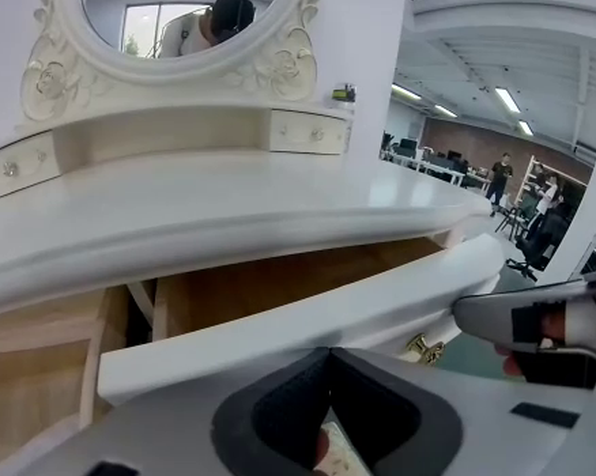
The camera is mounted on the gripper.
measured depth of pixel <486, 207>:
253 mm
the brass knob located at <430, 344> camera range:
133 mm
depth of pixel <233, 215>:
117 mm
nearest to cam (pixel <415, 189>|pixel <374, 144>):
pixel <415, 189>
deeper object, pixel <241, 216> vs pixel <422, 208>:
pixel <422, 208>
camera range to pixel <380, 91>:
543 mm
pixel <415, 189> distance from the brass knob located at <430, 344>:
180 mm
